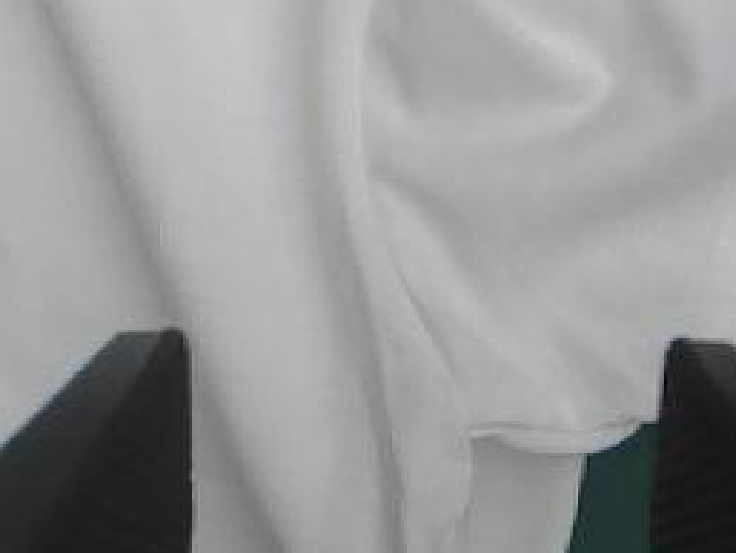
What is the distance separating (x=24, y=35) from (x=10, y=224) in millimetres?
35

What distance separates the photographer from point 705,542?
0.107 m

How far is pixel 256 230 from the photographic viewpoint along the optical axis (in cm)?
25.8

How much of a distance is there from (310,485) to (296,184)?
53 mm

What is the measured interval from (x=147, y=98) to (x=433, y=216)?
57 millimetres

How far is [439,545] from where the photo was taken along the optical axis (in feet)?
0.811

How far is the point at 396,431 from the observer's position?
0.830 feet

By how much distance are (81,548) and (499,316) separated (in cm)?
17.4

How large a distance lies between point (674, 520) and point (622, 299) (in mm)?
146

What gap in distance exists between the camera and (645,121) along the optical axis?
25.6cm

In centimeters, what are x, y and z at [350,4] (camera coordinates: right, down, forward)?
(-0.3, -5.0, 25.8)

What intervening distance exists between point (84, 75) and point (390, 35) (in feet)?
0.187

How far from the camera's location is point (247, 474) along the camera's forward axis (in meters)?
0.261

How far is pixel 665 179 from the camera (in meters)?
0.257

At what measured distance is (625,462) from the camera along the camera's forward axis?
26.3 cm

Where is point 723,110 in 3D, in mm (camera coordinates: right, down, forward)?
(65, -30, 255)

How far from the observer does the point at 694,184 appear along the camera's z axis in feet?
0.841

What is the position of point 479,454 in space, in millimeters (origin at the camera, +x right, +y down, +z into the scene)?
(20, 32, 265)
